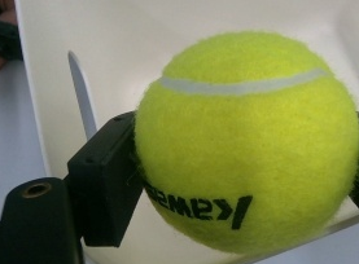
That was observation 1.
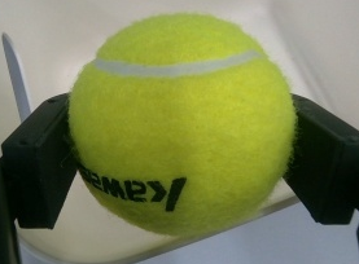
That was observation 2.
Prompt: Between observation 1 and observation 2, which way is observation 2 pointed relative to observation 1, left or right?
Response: Right.

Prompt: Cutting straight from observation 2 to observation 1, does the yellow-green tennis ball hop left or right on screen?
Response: Right.

